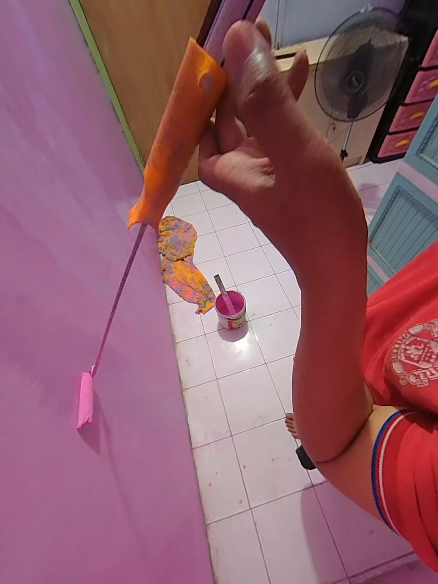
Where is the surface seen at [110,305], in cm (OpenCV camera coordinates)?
(-35.7, 5.6, 78.9)

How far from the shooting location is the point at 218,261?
1775 mm

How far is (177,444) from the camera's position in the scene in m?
0.973

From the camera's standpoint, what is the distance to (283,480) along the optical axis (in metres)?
0.976

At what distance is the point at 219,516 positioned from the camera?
0.926 m

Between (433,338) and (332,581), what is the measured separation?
4.102 feet

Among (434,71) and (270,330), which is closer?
(270,330)

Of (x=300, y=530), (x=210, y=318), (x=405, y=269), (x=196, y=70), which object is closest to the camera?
(x=196, y=70)

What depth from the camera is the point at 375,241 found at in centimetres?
104.1

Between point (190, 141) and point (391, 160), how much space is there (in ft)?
9.090

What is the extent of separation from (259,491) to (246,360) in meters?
0.617

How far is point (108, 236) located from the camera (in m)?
0.976

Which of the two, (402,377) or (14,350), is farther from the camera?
(14,350)

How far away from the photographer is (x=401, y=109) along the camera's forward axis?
6.109ft

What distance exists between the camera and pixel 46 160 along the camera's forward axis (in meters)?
0.684

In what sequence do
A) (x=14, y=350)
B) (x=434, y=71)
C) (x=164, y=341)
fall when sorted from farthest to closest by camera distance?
(x=434, y=71) → (x=164, y=341) → (x=14, y=350)

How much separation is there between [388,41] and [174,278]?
1.972 meters

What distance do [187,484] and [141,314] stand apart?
85.6 cm

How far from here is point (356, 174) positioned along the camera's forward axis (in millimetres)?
2127

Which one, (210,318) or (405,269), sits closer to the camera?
(405,269)

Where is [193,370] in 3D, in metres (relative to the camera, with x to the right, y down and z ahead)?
(-0.141, 0.467, 1.308)

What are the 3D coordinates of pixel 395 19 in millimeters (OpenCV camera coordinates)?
(1106, -1677, 1543)

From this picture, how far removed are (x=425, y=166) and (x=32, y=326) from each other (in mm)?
1148
